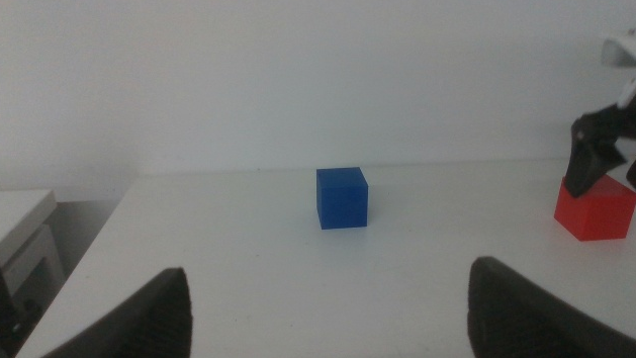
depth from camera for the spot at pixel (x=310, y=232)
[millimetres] 503 millimetres
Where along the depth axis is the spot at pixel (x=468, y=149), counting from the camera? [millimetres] 659 millimetres
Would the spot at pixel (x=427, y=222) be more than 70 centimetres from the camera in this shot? no
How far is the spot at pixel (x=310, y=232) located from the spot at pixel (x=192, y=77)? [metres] 0.266 metres
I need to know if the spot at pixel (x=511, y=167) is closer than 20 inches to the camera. no
